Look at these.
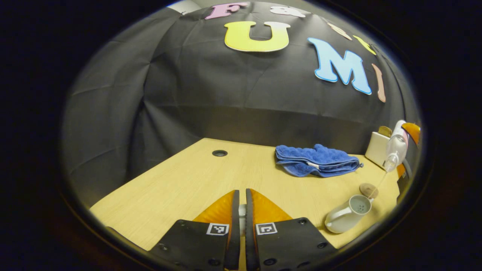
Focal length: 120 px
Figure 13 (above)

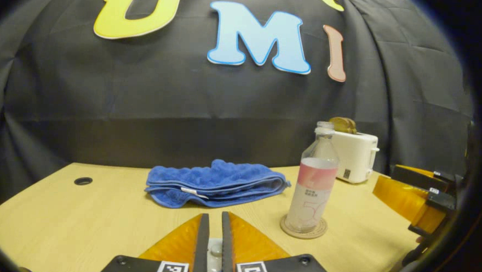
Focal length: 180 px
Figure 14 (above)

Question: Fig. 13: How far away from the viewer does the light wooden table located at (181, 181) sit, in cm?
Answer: 24.0 centimeters

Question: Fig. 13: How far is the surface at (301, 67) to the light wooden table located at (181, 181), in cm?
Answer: 61.5 centimeters

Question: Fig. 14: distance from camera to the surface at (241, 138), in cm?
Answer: 54.3 centimeters

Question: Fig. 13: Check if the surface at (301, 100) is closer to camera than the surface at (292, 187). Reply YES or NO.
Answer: NO

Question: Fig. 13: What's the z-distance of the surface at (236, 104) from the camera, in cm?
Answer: 48.2 centimeters

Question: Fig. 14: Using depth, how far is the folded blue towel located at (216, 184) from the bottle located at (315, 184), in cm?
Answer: 23.0 centimeters

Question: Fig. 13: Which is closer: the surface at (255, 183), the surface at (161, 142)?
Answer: the surface at (255, 183)

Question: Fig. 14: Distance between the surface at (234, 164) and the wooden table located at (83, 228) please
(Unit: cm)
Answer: 42.5 centimeters

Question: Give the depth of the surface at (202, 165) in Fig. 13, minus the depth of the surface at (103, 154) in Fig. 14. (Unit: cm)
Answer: -10.9 centimeters

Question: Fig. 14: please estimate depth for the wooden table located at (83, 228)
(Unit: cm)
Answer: 16.1 centimeters

